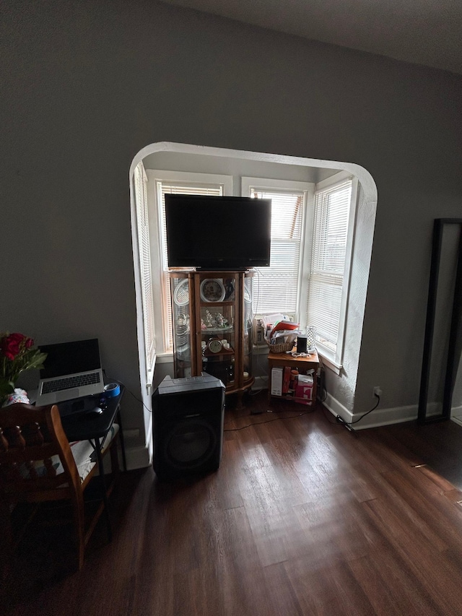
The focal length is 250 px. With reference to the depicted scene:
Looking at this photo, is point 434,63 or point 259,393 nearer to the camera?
point 434,63

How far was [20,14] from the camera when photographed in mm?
1135

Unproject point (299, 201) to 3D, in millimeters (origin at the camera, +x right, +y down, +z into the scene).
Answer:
(765, -1185, 2730)

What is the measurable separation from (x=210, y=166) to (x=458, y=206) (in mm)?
2131

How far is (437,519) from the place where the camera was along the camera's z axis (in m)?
1.41

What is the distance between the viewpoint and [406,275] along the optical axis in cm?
199

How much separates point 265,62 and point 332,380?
250 cm

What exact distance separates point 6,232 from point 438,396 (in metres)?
3.50

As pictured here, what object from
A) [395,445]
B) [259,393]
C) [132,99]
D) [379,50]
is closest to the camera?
[132,99]

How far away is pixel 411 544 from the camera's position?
128 centimetres

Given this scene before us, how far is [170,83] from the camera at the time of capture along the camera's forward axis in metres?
1.34

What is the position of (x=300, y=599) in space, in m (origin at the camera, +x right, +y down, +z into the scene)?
(0.30, 1.26, 1.07)

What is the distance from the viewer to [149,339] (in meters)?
2.20

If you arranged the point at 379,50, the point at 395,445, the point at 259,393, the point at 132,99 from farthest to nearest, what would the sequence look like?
1. the point at 259,393
2. the point at 395,445
3. the point at 379,50
4. the point at 132,99

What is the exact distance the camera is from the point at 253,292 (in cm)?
256

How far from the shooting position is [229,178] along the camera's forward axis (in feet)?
8.01

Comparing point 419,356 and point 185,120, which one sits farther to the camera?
point 419,356

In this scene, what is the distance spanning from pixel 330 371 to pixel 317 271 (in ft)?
3.56

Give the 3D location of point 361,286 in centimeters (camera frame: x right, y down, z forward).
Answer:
(106, -18, 200)

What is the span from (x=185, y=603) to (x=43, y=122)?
7.61 ft

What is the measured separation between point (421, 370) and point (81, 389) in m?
2.66

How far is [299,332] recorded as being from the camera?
272 cm

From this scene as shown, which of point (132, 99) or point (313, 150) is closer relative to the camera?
point (132, 99)
